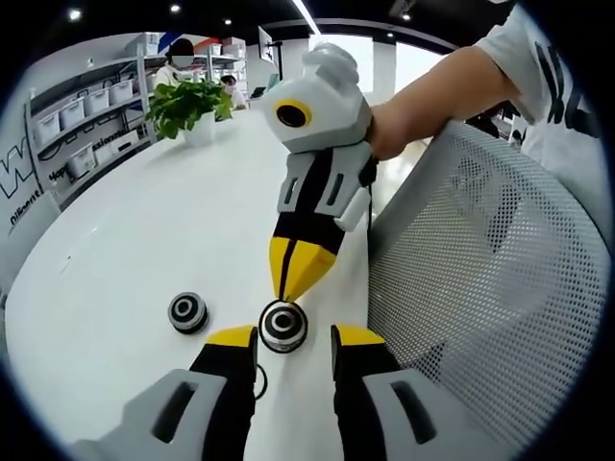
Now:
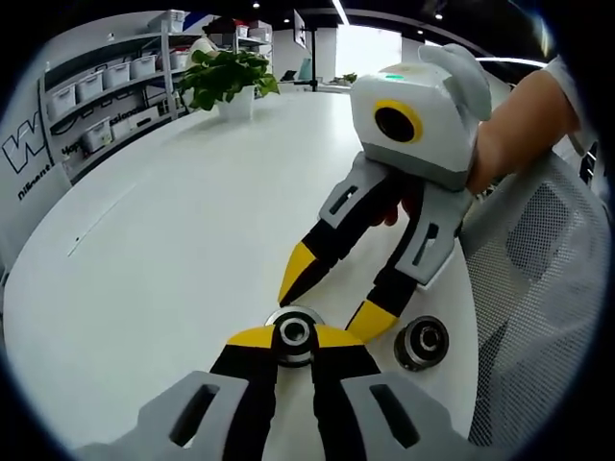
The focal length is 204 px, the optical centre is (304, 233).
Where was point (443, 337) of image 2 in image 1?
[300, 322]
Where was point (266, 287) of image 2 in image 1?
[183, 281]
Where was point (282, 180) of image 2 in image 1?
[215, 200]
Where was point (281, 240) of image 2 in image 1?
[200, 248]
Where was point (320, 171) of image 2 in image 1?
[247, 189]
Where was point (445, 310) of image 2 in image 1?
[325, 301]
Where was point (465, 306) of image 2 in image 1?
[354, 299]
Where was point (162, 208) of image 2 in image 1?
[130, 230]
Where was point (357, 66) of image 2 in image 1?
hidden
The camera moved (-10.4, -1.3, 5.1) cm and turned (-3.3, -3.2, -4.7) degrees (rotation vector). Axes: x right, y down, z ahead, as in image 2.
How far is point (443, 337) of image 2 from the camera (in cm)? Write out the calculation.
Match in image 1: (300, 322)
Lens distortion: too large to triangulate
Depth ≈ 11.1 cm
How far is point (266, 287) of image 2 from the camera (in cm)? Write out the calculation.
Match in image 1: (183, 281)
Lens distortion: too large to triangulate
Depth ≈ 16.7 cm
